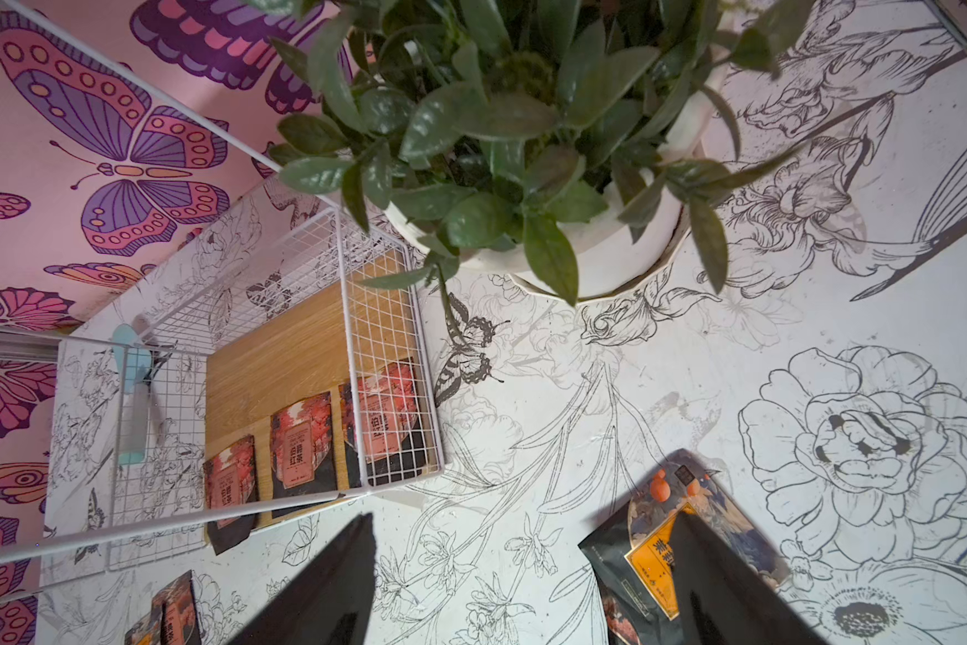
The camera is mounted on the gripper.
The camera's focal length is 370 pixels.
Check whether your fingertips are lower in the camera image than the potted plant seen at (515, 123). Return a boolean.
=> true
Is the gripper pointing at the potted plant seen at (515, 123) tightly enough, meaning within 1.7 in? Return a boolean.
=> false
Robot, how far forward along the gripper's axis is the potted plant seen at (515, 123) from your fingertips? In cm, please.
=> 4.5 cm
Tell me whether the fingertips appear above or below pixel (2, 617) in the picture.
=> above
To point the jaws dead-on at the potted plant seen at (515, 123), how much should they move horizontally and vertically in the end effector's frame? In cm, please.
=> left by 0.3 cm, up by 8.8 cm
